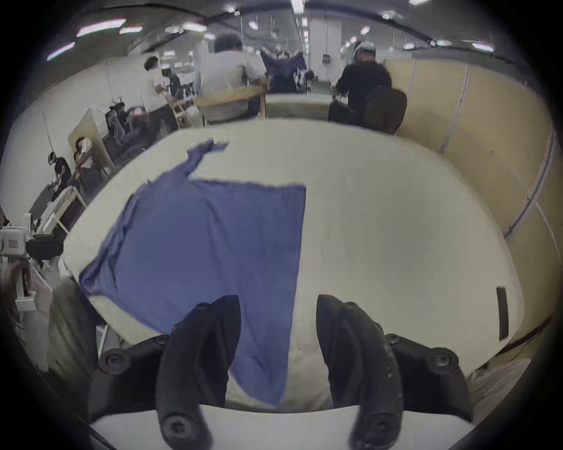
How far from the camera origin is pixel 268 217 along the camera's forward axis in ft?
1.163

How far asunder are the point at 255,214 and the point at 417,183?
558 millimetres

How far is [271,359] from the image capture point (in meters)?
0.183

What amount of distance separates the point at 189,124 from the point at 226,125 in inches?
113.53

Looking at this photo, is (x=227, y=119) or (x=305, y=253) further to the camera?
(x=227, y=119)

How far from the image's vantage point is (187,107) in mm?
2625

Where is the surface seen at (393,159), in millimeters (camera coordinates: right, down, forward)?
(466, -276, 561)

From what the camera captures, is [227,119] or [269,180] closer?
[269,180]

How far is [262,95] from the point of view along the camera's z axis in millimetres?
1004

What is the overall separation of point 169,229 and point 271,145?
480 millimetres

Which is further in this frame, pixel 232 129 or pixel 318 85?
pixel 318 85

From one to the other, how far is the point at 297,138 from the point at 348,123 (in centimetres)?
91.2

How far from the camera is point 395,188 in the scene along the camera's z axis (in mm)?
423

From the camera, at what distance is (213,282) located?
25.9 cm

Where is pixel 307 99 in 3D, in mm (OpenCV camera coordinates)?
(310, -1524, 1623)

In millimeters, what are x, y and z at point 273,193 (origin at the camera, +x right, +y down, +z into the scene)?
(-21, -78, 406)

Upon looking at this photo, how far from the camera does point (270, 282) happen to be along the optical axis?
0.260 m

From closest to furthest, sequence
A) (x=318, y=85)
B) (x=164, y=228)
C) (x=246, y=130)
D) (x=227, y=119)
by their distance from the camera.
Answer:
1. (x=164, y=228)
2. (x=246, y=130)
3. (x=227, y=119)
4. (x=318, y=85)

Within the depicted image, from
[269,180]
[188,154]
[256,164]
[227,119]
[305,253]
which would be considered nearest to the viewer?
[305,253]

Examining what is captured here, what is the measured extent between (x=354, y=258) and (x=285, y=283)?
0.135 metres

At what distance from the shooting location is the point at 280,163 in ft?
1.668

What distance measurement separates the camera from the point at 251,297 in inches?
9.59

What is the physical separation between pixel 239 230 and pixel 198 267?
11.0 cm
